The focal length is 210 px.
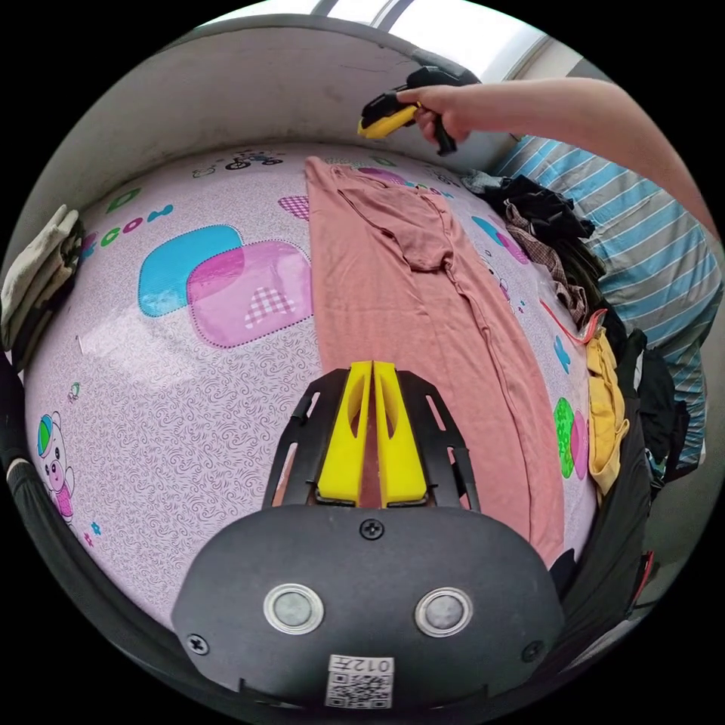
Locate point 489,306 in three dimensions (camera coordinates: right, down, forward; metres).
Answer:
(0.174, -0.085, 0.258)

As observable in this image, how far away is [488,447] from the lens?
0.18 m

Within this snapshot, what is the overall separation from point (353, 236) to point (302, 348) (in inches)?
6.16

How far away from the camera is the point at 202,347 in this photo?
135 millimetres

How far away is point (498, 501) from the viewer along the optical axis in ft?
0.52

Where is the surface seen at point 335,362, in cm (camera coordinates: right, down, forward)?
(-2.2, -0.5, 15.9)

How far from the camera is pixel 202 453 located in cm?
11.1

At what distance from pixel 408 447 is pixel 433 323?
0.17m

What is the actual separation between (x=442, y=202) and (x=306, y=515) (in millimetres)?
510

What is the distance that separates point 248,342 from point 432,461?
14.9 centimetres

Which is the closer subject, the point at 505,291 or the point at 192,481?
the point at 192,481

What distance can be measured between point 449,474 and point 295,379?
12.2 cm

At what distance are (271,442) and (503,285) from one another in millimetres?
411

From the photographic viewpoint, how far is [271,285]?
0.565 feet

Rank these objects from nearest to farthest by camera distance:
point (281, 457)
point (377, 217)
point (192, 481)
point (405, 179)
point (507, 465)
point (281, 457) < point (192, 481) < point (507, 465) < point (377, 217) < point (405, 179)

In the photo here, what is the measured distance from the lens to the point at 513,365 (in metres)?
0.23

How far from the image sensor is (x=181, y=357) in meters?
0.13

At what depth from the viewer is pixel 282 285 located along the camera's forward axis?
0.18 metres

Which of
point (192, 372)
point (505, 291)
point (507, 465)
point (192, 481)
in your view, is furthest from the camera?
point (505, 291)

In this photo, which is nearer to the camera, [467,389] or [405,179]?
[467,389]

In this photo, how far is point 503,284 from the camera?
1.039 feet

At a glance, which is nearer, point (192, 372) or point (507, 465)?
point (192, 372)

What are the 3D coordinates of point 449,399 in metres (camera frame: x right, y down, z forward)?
(0.076, 0.029, 0.181)
